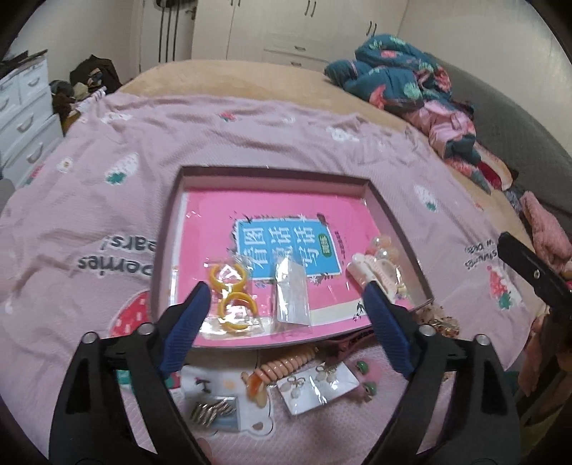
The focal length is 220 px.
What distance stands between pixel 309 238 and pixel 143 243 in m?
0.203

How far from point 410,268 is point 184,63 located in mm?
1514

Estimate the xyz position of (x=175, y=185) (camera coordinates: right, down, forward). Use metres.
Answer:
(-0.139, -0.054, 0.249)

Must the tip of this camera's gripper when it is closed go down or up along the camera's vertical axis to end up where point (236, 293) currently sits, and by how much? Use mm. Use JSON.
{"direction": "down", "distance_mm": 27}

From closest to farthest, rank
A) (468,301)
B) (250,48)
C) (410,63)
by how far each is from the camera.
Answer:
(468,301) → (410,63) → (250,48)

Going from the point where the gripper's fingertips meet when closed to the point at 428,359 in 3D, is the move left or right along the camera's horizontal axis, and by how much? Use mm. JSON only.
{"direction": "right", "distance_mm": 48}

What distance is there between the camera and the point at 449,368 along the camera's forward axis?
0.052 m

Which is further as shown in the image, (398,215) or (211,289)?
(398,215)

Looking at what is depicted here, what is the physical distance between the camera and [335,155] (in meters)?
0.422

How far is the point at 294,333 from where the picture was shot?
198mm

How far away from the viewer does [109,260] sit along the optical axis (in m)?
0.188

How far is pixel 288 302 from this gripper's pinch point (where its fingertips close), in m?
0.082

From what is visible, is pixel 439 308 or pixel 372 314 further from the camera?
pixel 439 308

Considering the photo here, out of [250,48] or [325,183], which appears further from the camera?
[250,48]

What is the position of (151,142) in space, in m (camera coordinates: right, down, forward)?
(-0.247, -0.157, 0.329)

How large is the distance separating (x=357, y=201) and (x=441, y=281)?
0.649 ft

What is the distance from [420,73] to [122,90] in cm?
145.0

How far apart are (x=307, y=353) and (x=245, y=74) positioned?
3.723 ft

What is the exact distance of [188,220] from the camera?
10.17 inches

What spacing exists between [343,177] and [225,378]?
31.8 cm

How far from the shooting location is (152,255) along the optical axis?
0.684 ft

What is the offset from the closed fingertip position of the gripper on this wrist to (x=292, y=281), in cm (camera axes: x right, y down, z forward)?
(0.7, 1.9, 8.9)

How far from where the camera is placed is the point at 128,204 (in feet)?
0.778

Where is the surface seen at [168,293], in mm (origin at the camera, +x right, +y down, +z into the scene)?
(-117, 65, 191)

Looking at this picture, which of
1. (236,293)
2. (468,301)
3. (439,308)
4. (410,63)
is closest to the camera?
(236,293)

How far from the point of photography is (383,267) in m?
0.242

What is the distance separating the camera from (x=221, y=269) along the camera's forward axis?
21.7 cm
